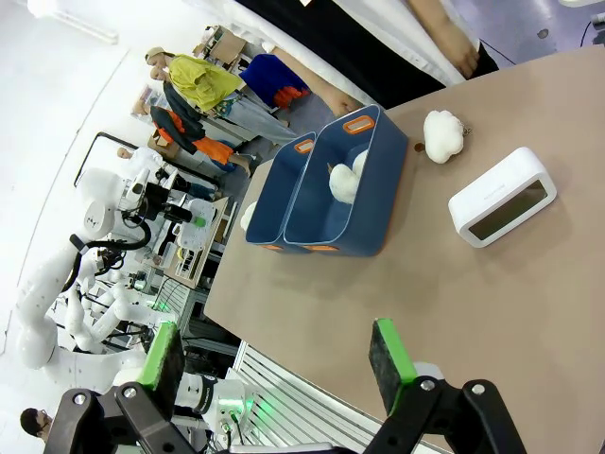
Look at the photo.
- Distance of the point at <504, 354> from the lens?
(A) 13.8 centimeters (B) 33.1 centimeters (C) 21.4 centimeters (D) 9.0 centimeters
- B
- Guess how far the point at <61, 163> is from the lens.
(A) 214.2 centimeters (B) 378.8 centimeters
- B
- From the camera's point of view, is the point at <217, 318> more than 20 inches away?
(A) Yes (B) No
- A
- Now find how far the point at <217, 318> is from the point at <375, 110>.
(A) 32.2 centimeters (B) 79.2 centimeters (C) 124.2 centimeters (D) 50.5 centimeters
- B
